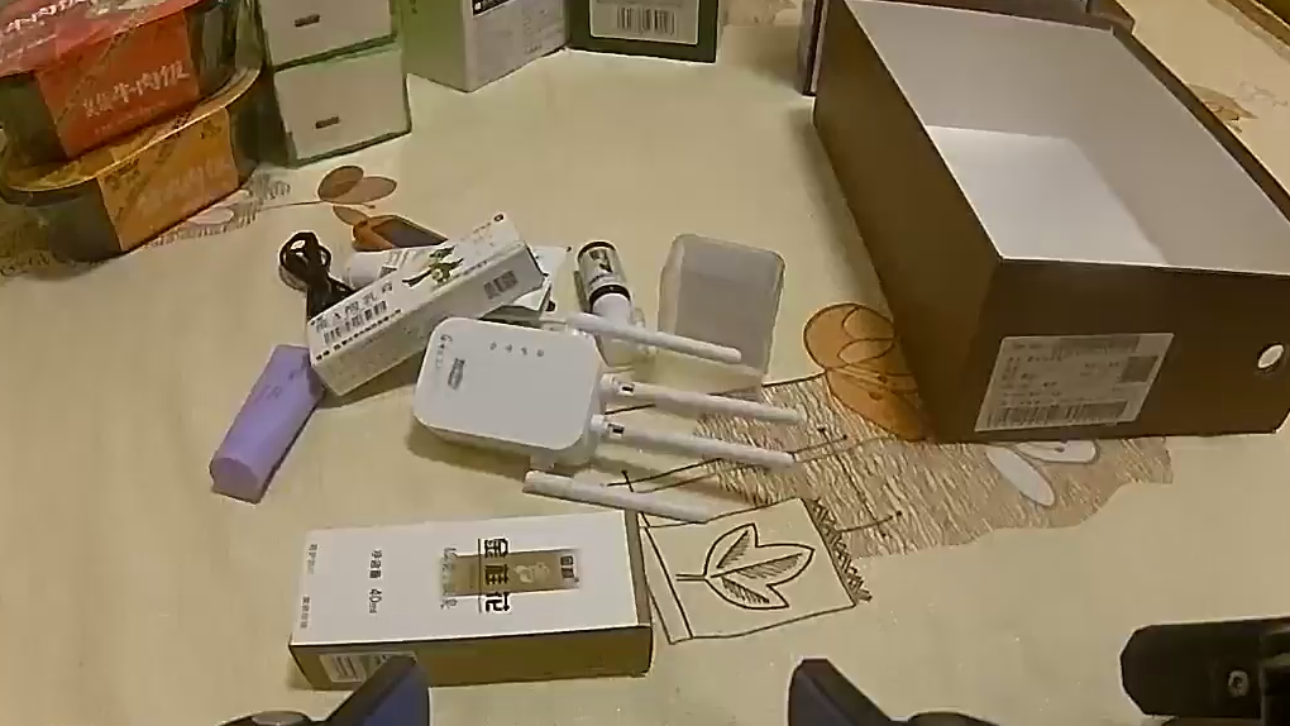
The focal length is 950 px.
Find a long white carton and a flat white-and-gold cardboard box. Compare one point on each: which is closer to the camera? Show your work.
Long white carton: at (421, 296), depth: about 46.9 cm
Flat white-and-gold cardboard box: at (472, 600), depth: about 36.7 cm
Compare the depths: 36.7 < 46.9
Closer to the camera: flat white-and-gold cardboard box
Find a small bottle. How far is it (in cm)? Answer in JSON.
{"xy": [598, 273], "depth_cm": 53.0}
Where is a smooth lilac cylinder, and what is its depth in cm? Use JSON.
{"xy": [267, 423], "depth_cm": 45.5}
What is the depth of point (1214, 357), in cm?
42.7
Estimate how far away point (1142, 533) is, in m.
0.43
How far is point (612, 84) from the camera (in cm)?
73.2
